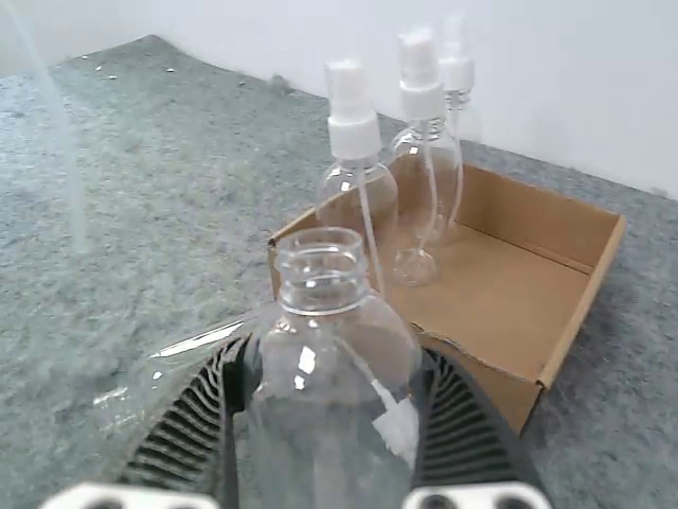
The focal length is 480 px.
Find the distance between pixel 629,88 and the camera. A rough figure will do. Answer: Around 39 cm.
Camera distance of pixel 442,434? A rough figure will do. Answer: Around 9 cm.
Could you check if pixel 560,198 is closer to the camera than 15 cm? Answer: No.
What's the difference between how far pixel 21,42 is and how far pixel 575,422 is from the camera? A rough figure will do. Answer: Around 66 cm.
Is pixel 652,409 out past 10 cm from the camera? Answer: Yes.
